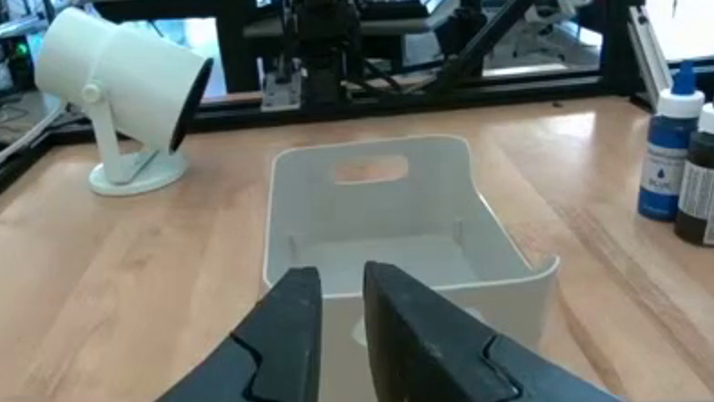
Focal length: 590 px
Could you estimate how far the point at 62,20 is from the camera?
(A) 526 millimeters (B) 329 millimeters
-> (A)
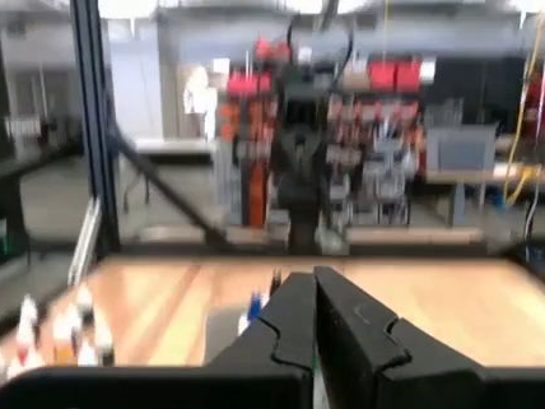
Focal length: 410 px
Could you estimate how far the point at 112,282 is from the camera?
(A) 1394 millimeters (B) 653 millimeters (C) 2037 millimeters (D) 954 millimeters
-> (B)
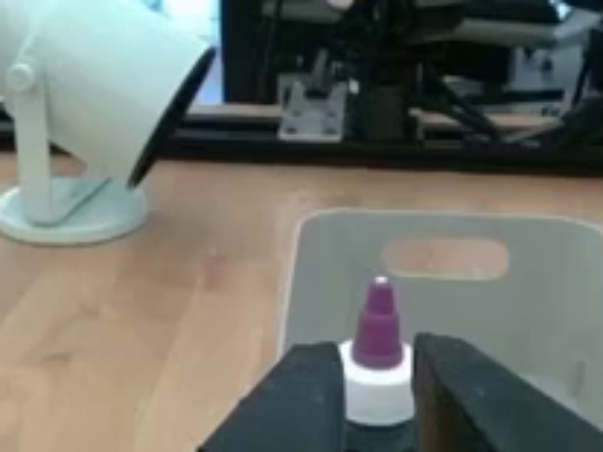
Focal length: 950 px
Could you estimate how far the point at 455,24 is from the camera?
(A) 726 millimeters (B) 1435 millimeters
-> (A)
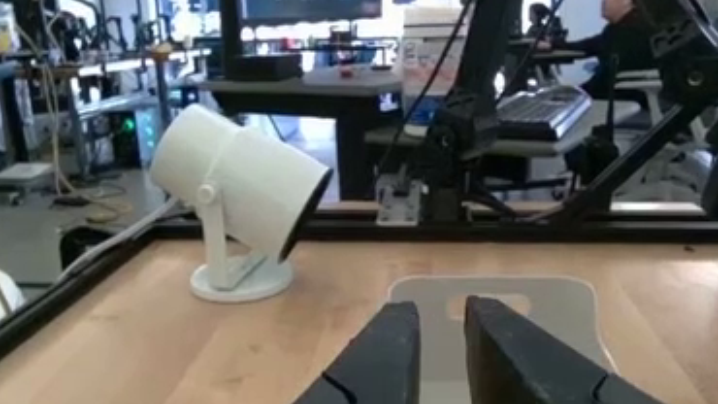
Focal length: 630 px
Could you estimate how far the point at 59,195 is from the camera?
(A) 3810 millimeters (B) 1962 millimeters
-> (A)
